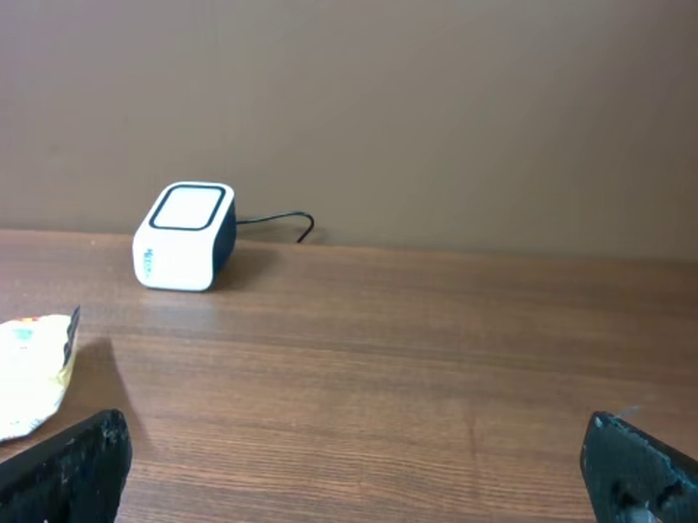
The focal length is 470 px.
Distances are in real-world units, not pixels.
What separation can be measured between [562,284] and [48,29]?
680 mm

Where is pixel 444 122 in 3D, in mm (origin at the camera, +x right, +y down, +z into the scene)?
(115, -167, 564)

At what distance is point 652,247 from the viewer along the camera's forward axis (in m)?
0.607

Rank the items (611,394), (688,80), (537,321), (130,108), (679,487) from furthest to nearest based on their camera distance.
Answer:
(130,108) → (688,80) → (537,321) → (611,394) → (679,487)

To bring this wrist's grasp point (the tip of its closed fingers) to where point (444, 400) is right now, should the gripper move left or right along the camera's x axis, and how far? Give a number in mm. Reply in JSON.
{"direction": "right", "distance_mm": 74}

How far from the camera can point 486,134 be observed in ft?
1.856

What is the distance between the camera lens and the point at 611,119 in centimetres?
54.3

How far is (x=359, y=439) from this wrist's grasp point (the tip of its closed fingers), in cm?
25.6

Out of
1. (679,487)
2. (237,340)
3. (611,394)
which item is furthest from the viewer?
(237,340)

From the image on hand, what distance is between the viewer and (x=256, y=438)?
13.15 inches

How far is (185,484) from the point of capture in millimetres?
299

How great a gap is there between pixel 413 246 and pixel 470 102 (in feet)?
0.645

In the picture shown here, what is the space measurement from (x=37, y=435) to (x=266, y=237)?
0.373 metres

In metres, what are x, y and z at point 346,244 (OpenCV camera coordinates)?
(-0.002, -0.023, 0.647)

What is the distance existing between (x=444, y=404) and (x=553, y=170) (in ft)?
1.164

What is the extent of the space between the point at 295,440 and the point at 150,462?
97 mm

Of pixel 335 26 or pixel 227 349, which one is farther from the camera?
pixel 335 26

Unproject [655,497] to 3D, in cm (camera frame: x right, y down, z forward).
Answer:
(4.7, 3.7, 7.1)

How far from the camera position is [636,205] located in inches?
23.02

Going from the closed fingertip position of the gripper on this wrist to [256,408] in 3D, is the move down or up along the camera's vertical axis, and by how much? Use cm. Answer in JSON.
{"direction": "down", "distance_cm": 7.8}

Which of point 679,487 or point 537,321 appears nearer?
point 679,487

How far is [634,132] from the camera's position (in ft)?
1.793

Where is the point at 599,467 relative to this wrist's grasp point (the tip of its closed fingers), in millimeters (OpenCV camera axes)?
(46, 4, -7)

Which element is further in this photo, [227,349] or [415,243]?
[415,243]

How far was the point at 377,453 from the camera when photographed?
32.2 centimetres

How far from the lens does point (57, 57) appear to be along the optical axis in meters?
0.575

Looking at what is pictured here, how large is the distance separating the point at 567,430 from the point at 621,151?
37.4 cm
